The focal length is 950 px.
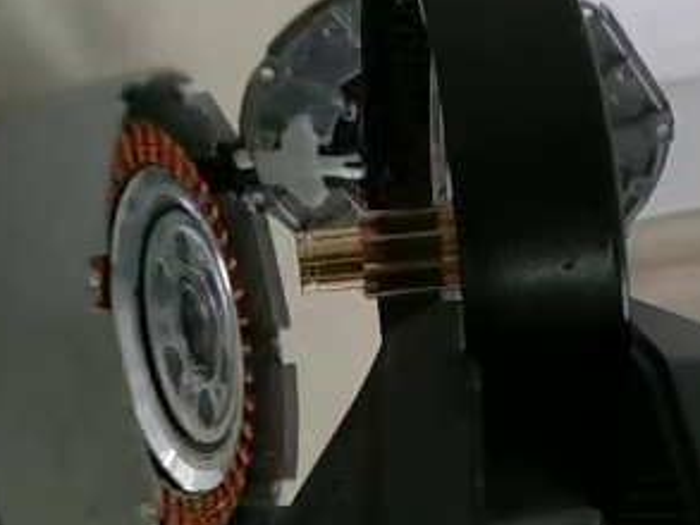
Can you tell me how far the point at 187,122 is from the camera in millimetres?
187

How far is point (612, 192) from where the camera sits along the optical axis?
0.078m

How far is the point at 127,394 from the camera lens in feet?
0.463

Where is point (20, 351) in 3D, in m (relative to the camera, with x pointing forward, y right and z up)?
(0.141, -0.047, -0.013)

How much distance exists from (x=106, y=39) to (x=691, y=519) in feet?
0.655

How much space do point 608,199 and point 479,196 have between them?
1.1cm

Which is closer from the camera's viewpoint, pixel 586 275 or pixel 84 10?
pixel 586 275

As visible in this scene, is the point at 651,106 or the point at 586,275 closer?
the point at 586,275

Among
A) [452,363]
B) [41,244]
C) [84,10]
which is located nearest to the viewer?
[452,363]

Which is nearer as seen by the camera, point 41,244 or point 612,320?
point 612,320

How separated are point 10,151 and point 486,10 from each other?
0.304 feet

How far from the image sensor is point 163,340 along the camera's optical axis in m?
0.159

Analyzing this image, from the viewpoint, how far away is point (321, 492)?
0.069 meters

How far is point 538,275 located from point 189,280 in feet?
0.356

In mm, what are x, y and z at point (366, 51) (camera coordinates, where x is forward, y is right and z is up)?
(154, 3, 35)

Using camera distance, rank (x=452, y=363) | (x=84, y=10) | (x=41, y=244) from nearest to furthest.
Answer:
(x=452, y=363) → (x=41, y=244) → (x=84, y=10)

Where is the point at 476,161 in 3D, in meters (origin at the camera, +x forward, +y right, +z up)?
(0.078, 0.011, 0.008)

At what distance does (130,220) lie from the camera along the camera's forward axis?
154mm

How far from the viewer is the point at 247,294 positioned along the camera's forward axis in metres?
0.208

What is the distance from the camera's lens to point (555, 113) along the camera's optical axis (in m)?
0.079

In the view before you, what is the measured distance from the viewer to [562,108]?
0.079 meters

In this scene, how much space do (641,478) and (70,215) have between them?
0.323 feet

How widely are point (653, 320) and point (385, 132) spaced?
8.9 centimetres
